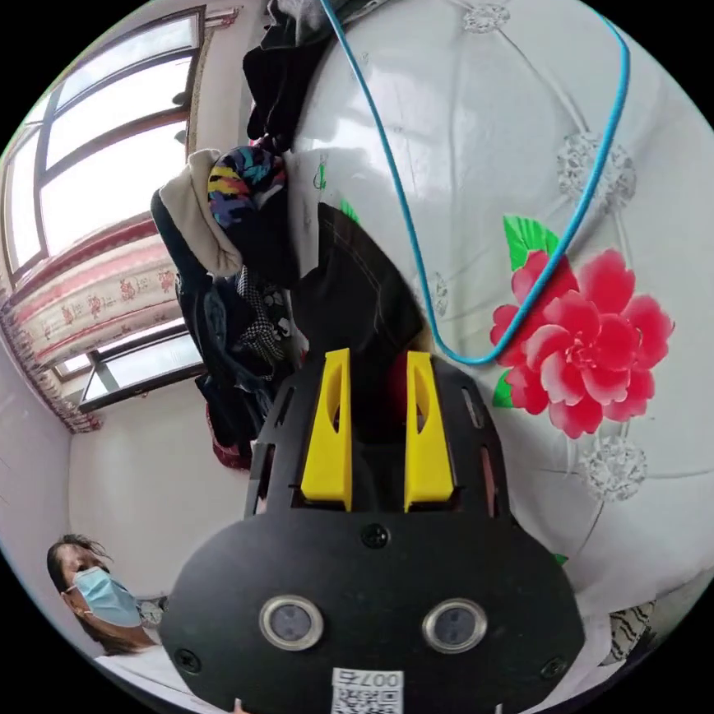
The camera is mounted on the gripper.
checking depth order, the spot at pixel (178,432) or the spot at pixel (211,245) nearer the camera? The spot at pixel (211,245).
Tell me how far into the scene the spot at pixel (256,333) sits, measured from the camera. 0.593 metres.
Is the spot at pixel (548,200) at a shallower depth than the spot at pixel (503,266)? Yes.
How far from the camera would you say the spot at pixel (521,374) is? 0.093 metres.
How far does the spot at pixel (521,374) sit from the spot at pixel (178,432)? 2.256 metres.
